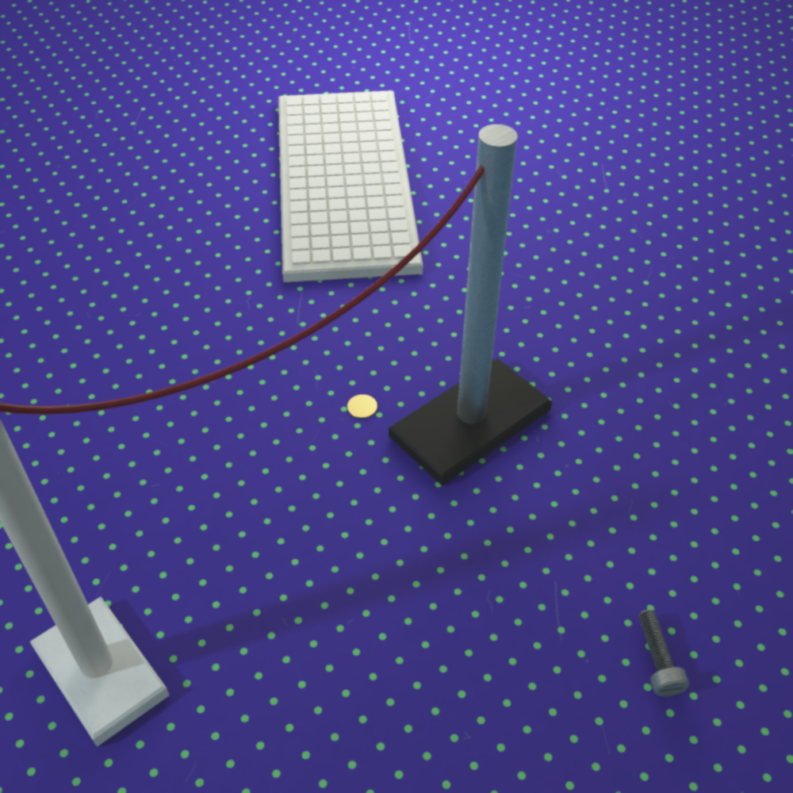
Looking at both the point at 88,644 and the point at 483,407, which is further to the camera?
the point at 483,407

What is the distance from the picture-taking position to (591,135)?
1063 mm

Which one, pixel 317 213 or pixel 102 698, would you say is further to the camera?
pixel 317 213

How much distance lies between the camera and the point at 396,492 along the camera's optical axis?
0.743 meters

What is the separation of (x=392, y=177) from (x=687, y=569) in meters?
0.497

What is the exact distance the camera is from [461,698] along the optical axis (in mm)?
634

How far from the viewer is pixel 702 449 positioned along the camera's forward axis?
772mm

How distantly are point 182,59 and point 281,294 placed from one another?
442 mm

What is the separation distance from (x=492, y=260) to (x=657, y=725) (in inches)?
12.60

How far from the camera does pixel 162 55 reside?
1.171 m

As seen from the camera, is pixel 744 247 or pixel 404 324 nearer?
pixel 404 324

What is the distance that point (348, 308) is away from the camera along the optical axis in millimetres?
583

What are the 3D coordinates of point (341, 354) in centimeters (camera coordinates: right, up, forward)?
(-4.8, 3.7, 84.0)

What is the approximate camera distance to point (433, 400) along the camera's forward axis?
0.786 metres

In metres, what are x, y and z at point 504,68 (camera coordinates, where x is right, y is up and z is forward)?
(0.129, 0.392, 1.154)

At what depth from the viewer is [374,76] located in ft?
3.744

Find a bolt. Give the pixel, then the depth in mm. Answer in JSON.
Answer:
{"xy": [665, 668], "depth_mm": 624}

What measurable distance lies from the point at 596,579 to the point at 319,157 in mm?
539
